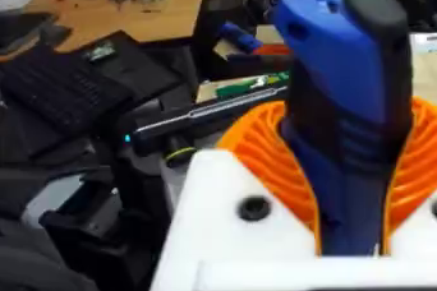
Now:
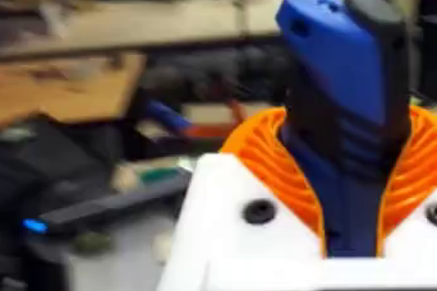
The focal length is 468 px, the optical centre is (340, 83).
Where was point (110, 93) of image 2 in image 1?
[180, 14]
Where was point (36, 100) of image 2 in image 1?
[115, 21]
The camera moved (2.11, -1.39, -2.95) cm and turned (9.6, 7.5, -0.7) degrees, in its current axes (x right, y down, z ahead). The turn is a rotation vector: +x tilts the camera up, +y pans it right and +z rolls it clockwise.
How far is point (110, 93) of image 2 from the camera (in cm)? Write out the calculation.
Same point in image 1: (180, 14)
Lens distortion: small
Without the rotation = (180, 14) rotated by (-9.6, -7.5, 0.7) degrees = (111, 89)
Shift in y = 89 - 93 = -4 px, too small to triangulate
Estimated depth ≈ 123.4 cm
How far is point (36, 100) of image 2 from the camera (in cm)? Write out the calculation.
Same point in image 1: (115, 21)
Lens distortion: small
Without the rotation = (115, 21) rotated by (-9.6, -7.5, 0.7) degrees = (37, 95)
Shift in y = 95 - 100 = -5 px, too small to triangulate
Estimated depth ≈ 118.7 cm
